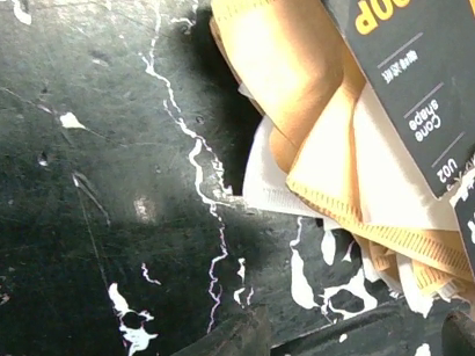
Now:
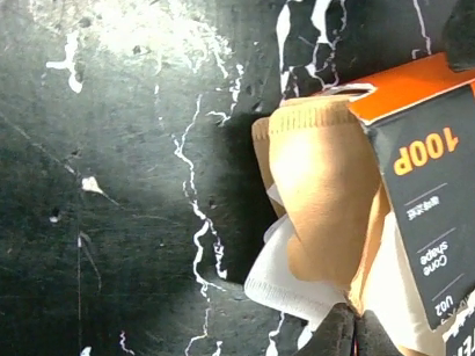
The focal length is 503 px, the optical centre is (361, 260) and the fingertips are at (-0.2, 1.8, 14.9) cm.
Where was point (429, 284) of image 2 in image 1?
[425, 150]
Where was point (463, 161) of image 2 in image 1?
[437, 4]
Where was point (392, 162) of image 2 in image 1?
[352, 21]
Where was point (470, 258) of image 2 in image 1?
[469, 113]
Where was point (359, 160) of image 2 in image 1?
[322, 30]
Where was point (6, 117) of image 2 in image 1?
out of view
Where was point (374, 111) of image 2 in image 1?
out of view
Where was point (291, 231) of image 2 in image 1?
[270, 125]
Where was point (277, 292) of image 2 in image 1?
[276, 194]
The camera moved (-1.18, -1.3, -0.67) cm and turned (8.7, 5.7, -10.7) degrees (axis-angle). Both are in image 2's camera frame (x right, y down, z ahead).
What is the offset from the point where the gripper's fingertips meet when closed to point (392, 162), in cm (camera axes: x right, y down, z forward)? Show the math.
In image 1: (352, 21)
Lens distortion: small
Without the rotation = (352, 21) rotated by (-8.7, -5.7, 10.7) degrees = (339, 106)
Parallax in y = 106 − 162 = -56 px
Pixels from centre = 106 − 260 = -154 px
Depth = (focal length × move down − pixels from centre × move ahead) ÷ parallax = (503 × (-1.3) − (-154) × (-0.67)) ÷ (-56) = (-653.9 − 103.18) ÷ (-56) = -757.08 ÷ (-56) = 13.5 cm
Right of the camera = (x − centre x) × depth ÷ focal length = (392 − 361) × 13.5 ÷ 503 = 0.8 cm
Down from the camera = (y − centre y) × depth ÷ focal length = (162 − 260) × 13.5 ÷ 503 = -2.6 cm
From the fingertips = (right, down, depth) − fingertips = (0.8, -2.6, 13.5) − (-0.2, 1.8, 14.9) = (1.0, -4.4, -1.4) cm
Is that point where the fingertips would close? no
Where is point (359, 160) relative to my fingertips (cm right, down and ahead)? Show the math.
In image 1: (322, 30)
Lens distortion: small
Without the rotation = (322, 30) rotated by (-8.7, -5.7, 10.7) degrees = (310, 108)
Parallax in y = 108 − 160 = -52 px
Pixels from centre = 108 − 260 = -152 px
Depth = (focal length × move down − pixels from centre × move ahead) ÷ parallax = (503 × (-1.3) − (-152) × (-0.67)) ÷ (-52) = (-653.9 − 101.84) ÷ (-52) = -755.74 ÷ (-52) = 14.5 cm
Right of the camera = (x − centre x) × depth ÷ focal length = (359 − 361) × 14.5 ÷ 503 = -0.1 cm
Down from the camera = (y − centre y) × depth ÷ focal length = (160 − 260) × 14.5 ÷ 503 = -2.9 cm
From the fingertips = (right, down, depth) − fingertips = (-0.1, -2.9, 14.5) − (-0.2, 1.8, 14.9) = (0.1, -4.7, -0.4) cm
Is that point where the fingertips would close? no
